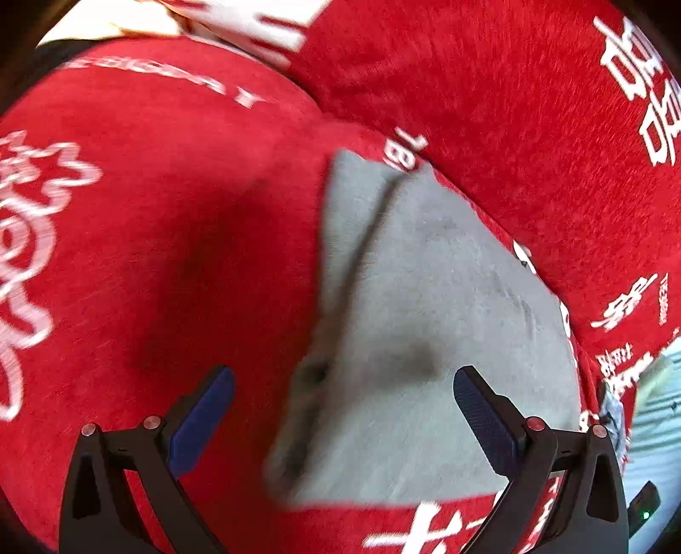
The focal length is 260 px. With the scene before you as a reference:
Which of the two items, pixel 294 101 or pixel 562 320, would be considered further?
pixel 562 320

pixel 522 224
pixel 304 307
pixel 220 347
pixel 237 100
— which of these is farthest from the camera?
pixel 522 224

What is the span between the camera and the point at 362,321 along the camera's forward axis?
0.128 meters

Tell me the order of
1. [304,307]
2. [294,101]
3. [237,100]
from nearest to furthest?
[304,307]
[237,100]
[294,101]

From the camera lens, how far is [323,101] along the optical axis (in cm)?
24.8

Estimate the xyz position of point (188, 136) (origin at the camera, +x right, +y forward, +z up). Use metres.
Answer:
(-0.105, 0.135, 0.105)

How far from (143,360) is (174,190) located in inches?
3.79

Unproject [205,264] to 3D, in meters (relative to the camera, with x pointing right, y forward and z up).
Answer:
(-0.074, 0.128, 0.014)

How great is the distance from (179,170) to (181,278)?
71 mm

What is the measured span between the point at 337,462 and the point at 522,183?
32.0 centimetres

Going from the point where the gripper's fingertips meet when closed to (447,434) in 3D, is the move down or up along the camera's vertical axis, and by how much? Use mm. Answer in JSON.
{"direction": "down", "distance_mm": 45}

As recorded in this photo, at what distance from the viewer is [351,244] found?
15.1 cm

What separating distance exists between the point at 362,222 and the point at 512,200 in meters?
0.229

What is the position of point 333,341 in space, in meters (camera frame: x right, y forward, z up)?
(-0.004, 0.124, -0.024)

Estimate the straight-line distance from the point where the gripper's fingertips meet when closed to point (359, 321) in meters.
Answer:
0.021

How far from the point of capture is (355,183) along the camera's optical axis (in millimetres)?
176

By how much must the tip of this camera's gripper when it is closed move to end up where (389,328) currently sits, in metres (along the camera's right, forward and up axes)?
(0.024, 0.001, 0.015)

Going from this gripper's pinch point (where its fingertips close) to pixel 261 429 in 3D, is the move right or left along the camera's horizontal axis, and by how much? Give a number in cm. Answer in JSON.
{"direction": "left", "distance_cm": 3.7}

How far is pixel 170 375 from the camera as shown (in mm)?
100

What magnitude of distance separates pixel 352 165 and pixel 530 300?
0.242 meters

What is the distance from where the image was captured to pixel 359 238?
0.504ft

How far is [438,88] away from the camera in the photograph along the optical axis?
18.9 centimetres

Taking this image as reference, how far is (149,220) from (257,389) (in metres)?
0.106

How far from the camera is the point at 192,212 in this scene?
0.129 metres

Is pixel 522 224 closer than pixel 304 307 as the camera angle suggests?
No

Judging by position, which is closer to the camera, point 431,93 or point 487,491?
point 487,491

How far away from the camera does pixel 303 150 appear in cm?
21.0
